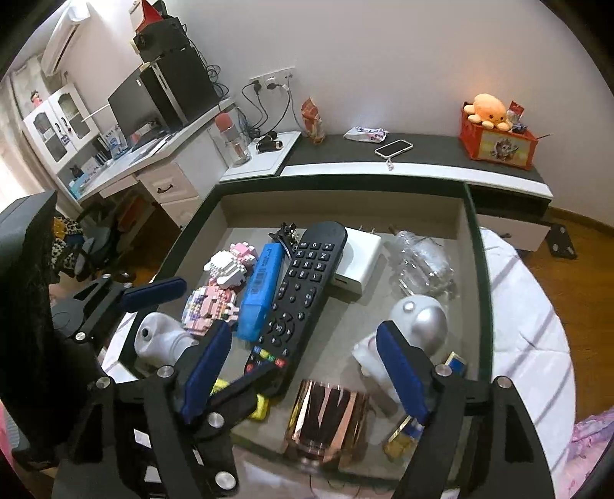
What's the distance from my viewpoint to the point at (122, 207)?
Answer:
I'd estimate 168.7 centimeters.
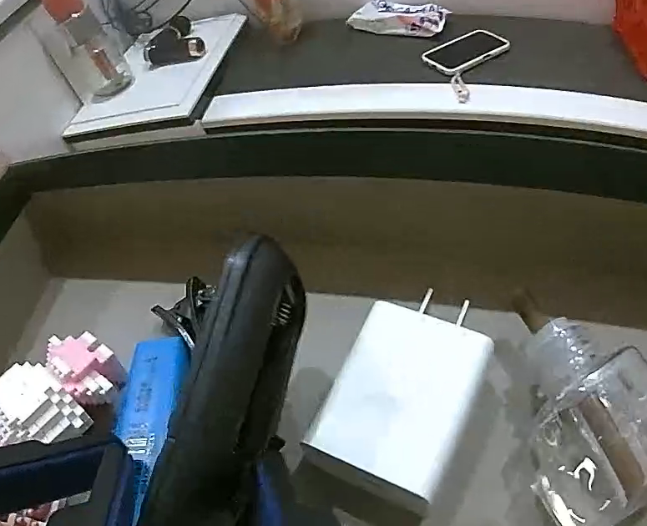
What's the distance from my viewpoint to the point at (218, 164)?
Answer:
I'd estimate 17.8 centimeters.
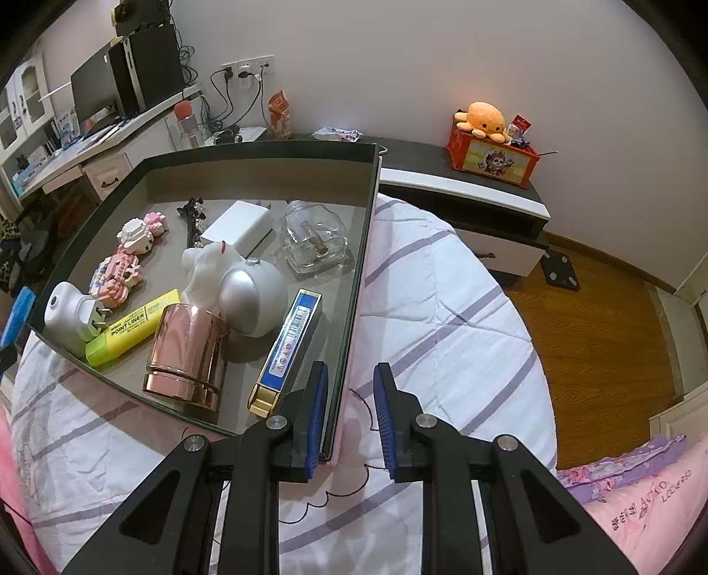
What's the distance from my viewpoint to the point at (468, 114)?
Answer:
I'd estimate 72.3 centimeters.
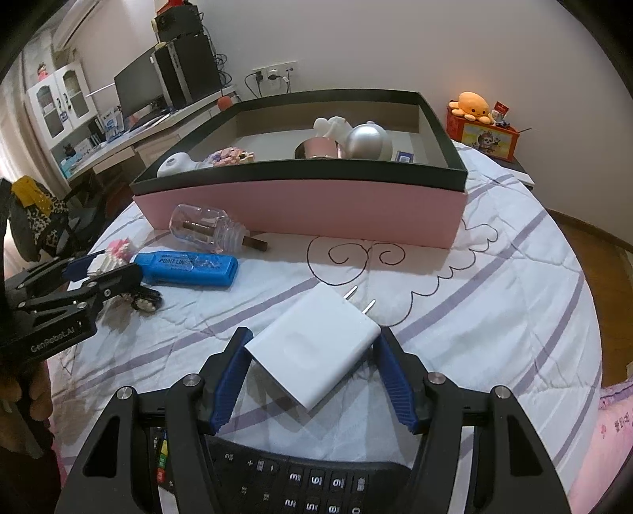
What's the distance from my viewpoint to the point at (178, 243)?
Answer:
I'd estimate 19.5 centimeters.
